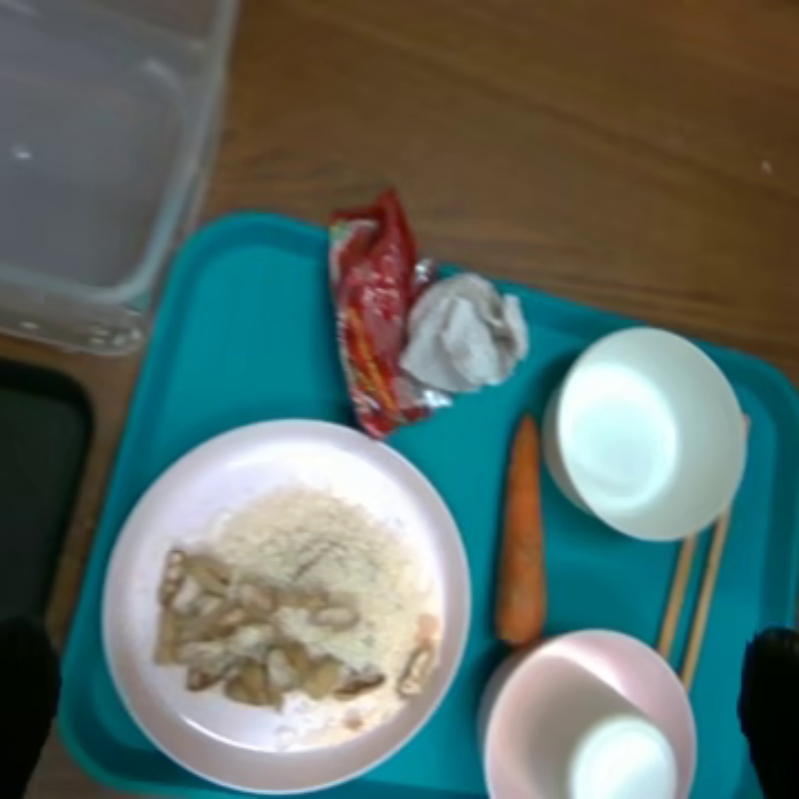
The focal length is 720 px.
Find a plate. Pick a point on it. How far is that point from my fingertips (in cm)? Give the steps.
Where the fingertips would meet: at (394, 657), depth ≈ 9.5 cm
Plate: at (229, 742), depth ≈ 36.2 cm
Forward = object depth − fingertip depth = 36.2 − 9.5 = 26.7 cm
Right of the fingertips ≈ -8.6 cm
Down from the fingertips ≈ 13.8 cm
Distance = √(forward² + right² + down²) = √(26.7² + (-8.6)² + 13.8²) = 31.3 cm
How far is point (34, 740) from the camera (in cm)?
9.1
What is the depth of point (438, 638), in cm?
39.4
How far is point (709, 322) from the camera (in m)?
0.484
